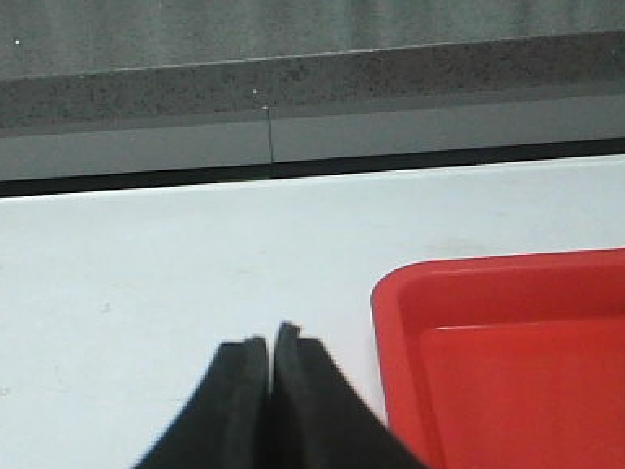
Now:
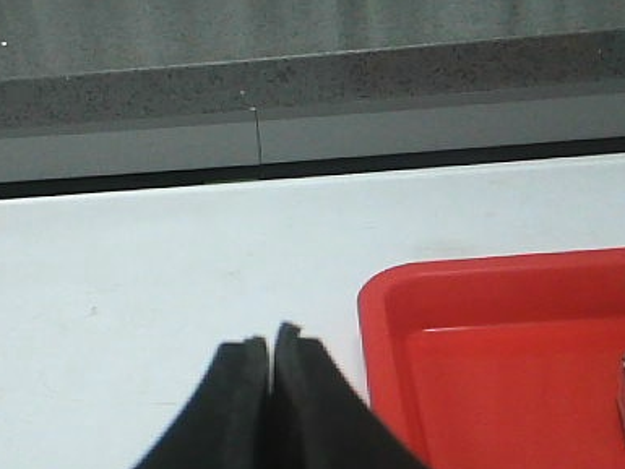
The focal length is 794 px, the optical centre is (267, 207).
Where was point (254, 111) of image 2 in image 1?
[266, 109]
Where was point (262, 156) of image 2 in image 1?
[274, 155]
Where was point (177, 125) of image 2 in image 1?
[190, 124]
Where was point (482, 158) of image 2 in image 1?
[495, 157]
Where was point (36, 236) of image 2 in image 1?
[49, 233]
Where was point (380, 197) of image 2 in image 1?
[392, 196]
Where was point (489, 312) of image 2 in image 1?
[502, 311]
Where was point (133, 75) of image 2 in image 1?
[146, 73]
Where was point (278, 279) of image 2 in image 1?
[290, 277]
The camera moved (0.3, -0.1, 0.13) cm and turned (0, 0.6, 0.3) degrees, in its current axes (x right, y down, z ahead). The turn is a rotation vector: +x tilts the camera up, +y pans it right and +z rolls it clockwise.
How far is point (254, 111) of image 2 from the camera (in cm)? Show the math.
In image 1: (266, 109)
Lens distortion: small
Without the rotation = (266, 109) rotated by (0, -0.6, -0.3) degrees = (257, 109)
Shift in x = 257 - 254 = 3 px, too small to triangulate
Estimated depth ≈ 60.1 cm
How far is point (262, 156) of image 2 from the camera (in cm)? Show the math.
In image 1: (274, 155)
Lens distortion: small
Without the rotation = (274, 155) rotated by (0, -0.6, -0.3) degrees = (265, 155)
Shift in x = 265 - 262 = 3 px, too small to triangulate
Estimated depth ≈ 63.1 cm
